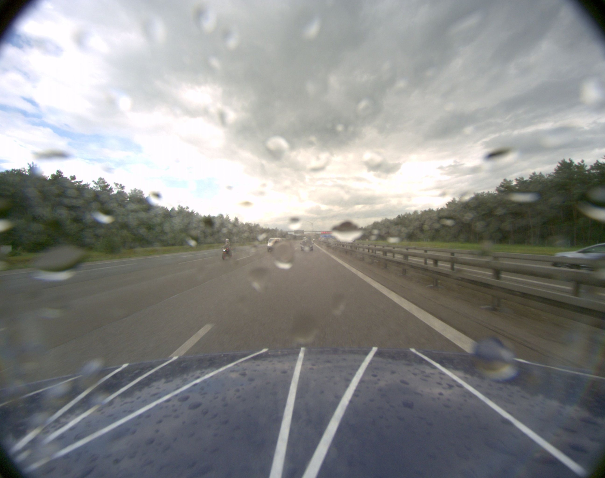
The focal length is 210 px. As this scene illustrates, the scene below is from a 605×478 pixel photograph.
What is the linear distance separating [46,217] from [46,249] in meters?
5.50

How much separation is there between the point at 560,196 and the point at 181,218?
284 ft

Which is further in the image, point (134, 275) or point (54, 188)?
point (54, 188)

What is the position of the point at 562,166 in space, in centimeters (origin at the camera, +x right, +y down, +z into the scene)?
(4646, -1341, 3810)

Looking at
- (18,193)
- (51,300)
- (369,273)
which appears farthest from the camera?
(18,193)

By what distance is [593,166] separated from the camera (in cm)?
3461

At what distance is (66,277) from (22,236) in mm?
26936

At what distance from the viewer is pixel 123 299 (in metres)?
6.42

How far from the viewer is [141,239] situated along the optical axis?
42821 millimetres

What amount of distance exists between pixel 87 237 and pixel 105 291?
3588cm

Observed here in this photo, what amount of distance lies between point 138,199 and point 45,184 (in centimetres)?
2016

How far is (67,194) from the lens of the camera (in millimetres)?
34048

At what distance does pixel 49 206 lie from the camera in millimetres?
30898

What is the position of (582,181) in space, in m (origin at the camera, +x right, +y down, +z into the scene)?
(45.96, -9.91, 34.99)

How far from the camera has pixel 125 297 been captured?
655cm

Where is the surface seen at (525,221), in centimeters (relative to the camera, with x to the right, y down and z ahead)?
(5020, -444, 4799)

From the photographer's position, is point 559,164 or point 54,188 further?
point 559,164

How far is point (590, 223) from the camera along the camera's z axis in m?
38.3

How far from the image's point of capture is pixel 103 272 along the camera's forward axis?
12.4 meters

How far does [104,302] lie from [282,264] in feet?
28.8

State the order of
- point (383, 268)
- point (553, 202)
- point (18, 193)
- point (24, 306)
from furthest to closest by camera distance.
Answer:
1. point (553, 202)
2. point (18, 193)
3. point (383, 268)
4. point (24, 306)

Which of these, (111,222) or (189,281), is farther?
(111,222)

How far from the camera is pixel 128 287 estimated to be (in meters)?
8.01
